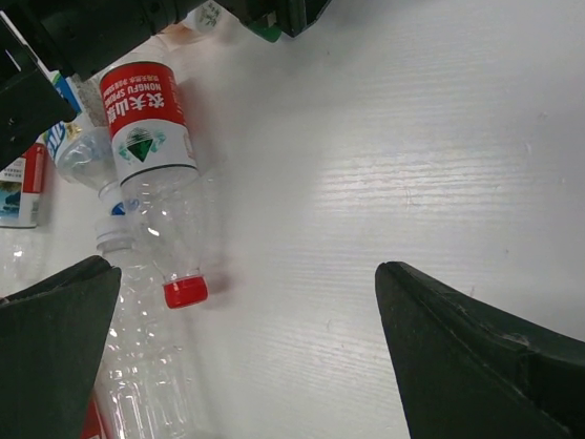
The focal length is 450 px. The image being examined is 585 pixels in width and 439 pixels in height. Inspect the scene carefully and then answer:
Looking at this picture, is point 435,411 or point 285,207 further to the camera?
point 285,207

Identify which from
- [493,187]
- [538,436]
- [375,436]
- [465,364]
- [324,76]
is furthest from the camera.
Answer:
[324,76]

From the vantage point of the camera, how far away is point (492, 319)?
94 millimetres

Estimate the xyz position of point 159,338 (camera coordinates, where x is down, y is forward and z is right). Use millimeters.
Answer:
(98, 366, -110)

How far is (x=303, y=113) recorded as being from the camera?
33.6cm

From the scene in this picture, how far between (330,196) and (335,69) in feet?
0.30

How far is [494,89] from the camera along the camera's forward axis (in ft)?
0.92

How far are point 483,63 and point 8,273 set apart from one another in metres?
0.47

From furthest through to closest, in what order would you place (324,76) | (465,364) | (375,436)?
(324,76) > (375,436) > (465,364)

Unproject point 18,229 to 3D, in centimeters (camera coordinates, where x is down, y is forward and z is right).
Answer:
(1.1, 44.2, -28.3)

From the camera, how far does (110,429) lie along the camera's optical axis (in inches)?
16.31

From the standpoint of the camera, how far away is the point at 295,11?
0.26m

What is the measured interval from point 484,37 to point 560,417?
0.888ft

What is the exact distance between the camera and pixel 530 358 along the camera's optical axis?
0.07 m

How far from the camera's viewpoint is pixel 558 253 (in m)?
0.26

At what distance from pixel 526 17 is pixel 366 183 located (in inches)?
5.30

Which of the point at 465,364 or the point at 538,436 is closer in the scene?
the point at 538,436

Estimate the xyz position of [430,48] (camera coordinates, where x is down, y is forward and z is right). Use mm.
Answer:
(-110, 297, 88)

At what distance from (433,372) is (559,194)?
0.664 ft

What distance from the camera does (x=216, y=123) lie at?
373mm

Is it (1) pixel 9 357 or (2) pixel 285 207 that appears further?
(2) pixel 285 207

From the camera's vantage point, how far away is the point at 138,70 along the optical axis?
1.120ft

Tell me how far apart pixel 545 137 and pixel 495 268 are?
80 millimetres
